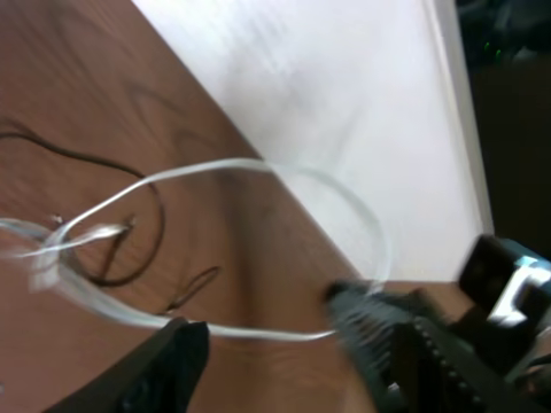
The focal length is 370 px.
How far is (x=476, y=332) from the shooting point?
0.219 meters

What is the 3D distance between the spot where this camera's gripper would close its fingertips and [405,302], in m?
0.143

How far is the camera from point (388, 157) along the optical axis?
64.7cm

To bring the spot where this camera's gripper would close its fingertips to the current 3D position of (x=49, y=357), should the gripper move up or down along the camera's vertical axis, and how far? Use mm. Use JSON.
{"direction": "down", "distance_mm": 125}

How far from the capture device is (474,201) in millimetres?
690

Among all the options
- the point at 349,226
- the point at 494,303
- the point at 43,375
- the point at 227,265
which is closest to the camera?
the point at 494,303

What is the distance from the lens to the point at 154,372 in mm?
73

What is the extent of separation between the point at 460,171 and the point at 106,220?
1.829 ft

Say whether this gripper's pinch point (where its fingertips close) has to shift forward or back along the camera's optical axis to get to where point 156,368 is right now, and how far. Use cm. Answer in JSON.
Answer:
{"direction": "back", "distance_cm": 2.1}

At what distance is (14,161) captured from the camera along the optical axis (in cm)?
38.8

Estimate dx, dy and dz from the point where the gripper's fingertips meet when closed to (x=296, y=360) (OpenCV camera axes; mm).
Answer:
(42, 304, 717)

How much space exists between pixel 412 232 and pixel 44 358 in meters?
0.721

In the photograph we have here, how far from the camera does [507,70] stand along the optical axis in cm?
90.4

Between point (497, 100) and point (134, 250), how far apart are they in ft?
3.027

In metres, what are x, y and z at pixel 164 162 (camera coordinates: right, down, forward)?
(-0.157, -0.063, 0.543)

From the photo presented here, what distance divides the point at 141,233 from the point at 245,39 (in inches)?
11.66

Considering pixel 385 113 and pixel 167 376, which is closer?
pixel 167 376

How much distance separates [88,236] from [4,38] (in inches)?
8.56

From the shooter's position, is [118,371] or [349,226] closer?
[118,371]

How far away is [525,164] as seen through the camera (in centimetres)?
89.2

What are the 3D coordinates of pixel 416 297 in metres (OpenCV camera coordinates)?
(0.090, 0.058, 0.232)

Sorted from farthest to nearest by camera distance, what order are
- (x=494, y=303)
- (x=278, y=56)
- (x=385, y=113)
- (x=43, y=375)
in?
1. (x=385, y=113)
2. (x=278, y=56)
3. (x=43, y=375)
4. (x=494, y=303)

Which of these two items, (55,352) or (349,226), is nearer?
(55,352)

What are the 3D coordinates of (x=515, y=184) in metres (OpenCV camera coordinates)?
(0.610, -0.057, 0.901)

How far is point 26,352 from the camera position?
38.8cm

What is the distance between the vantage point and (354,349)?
20.2cm

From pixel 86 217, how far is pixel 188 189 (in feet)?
0.536
